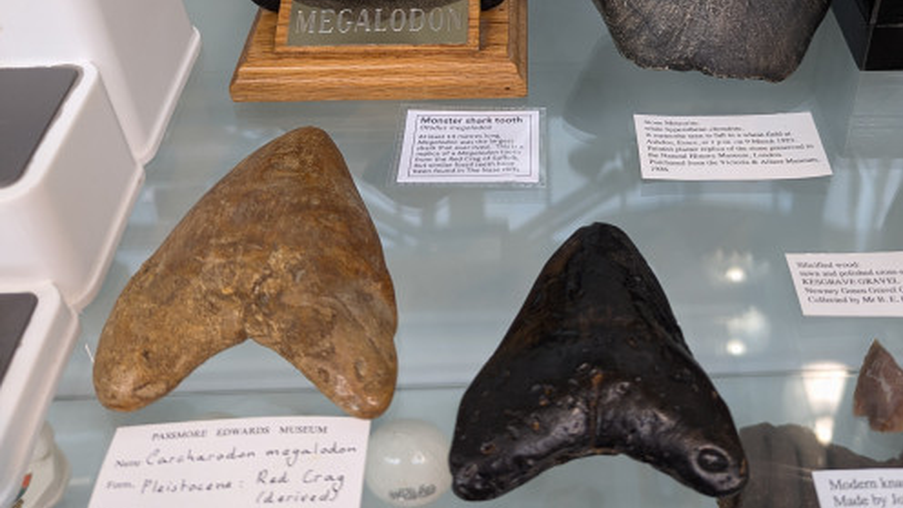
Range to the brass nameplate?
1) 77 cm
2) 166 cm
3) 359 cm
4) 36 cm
1)

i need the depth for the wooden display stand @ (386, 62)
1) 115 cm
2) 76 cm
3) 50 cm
2)

